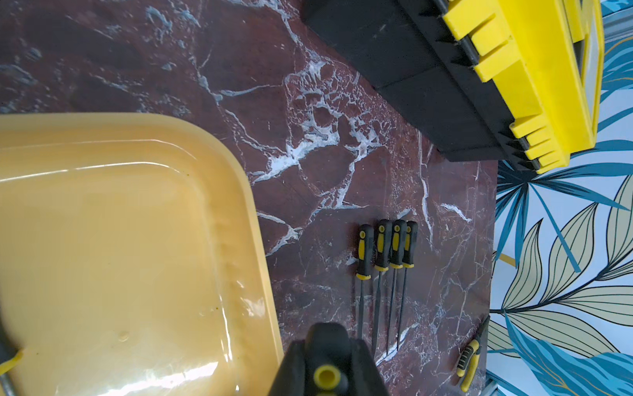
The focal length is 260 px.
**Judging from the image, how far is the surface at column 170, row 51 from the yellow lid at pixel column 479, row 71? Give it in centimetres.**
Best guess: 24.1 centimetres.

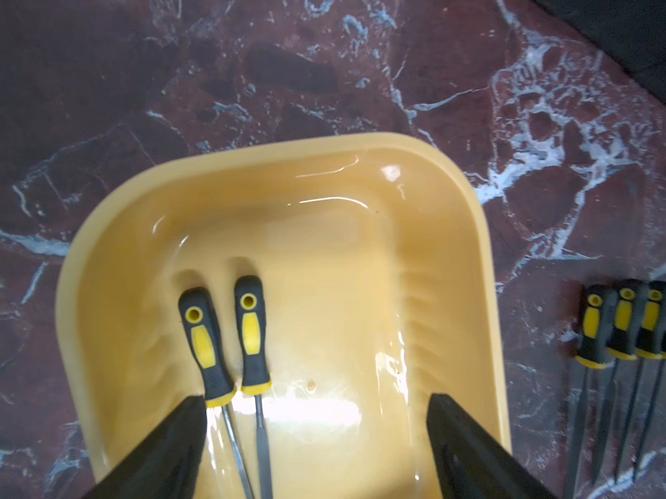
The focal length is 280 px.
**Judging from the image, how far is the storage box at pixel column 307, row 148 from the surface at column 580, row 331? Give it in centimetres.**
Best guess: 27.7 centimetres.

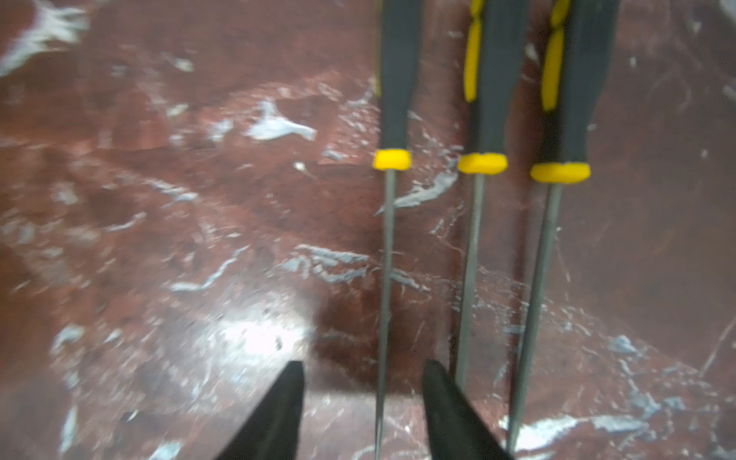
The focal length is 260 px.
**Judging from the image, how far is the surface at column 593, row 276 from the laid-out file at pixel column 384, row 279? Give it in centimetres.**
Best guess: 8.3 centimetres.

